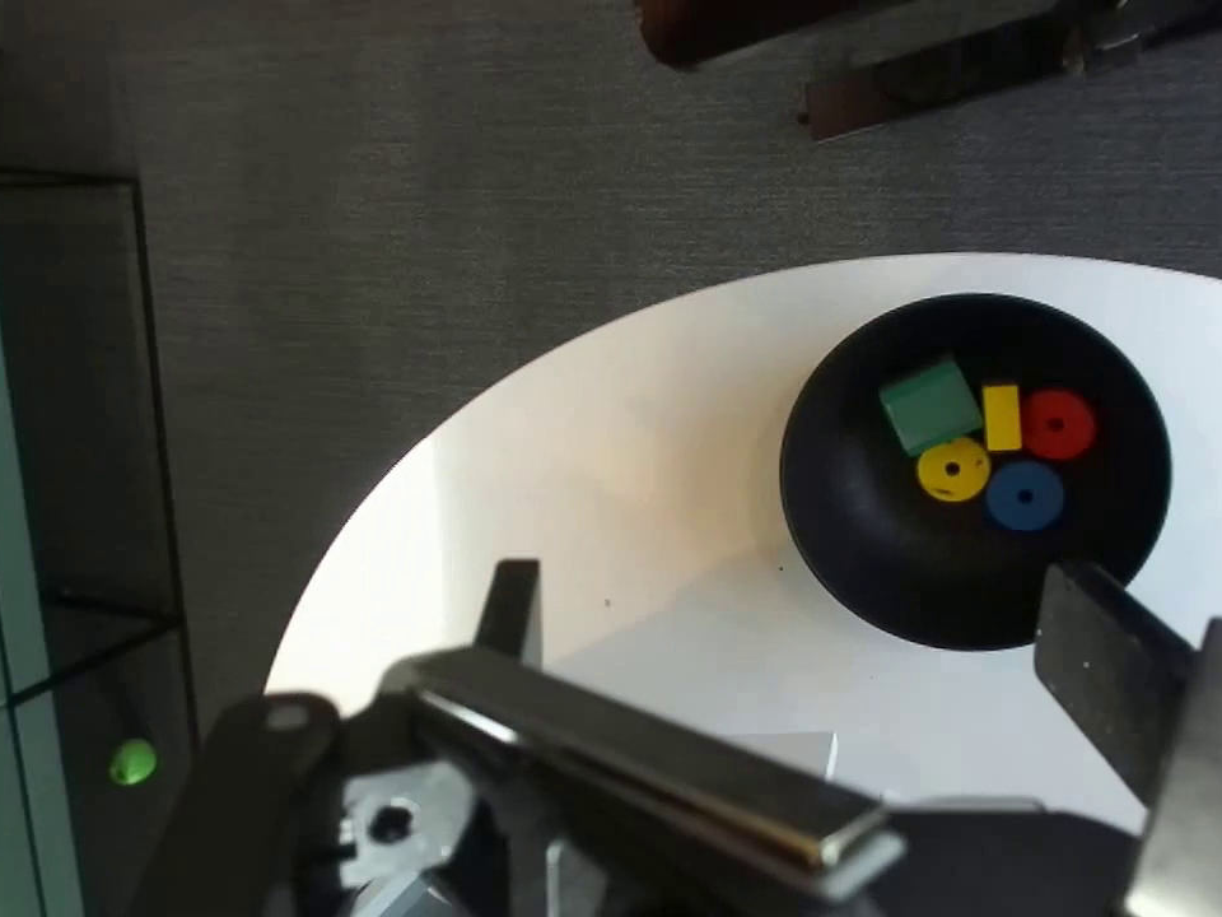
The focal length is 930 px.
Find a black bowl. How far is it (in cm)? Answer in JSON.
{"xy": [934, 575], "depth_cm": 48.3}
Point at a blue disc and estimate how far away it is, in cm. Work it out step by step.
Location: (1025, 485)
Endpoints: (1024, 460), (1024, 530)
Apparent size = 530 - 460 = 70 px
Real size ~ 3.6 cm
Depth = focal length * real size / apparent size = 930 * 3.6 / 70 = 47.8 cm
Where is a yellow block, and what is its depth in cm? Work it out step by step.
Location: (1002, 405)
Endpoints: (999, 384), (1004, 451)
Apparent size = sqrt((1004 - 999)**2 + (451 - 384)**2) = 67 px
Real size ~ 3.2 cm
Depth = focal length * real size / apparent size = 930 * 3.2 / 67 = 44.4 cm
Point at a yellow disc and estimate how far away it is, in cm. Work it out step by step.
Location: (951, 469)
Endpoints: (921, 483), (989, 460)
Apparent size = sqrt((989 - 921)**2 + (483 - 460)**2) = 72 px
Real size ~ 3.5 cm
Depth = focal length * real size / apparent size = 930 * 3.5 / 72 = 45.2 cm
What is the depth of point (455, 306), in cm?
136.7
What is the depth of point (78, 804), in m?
1.861
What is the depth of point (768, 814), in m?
0.081
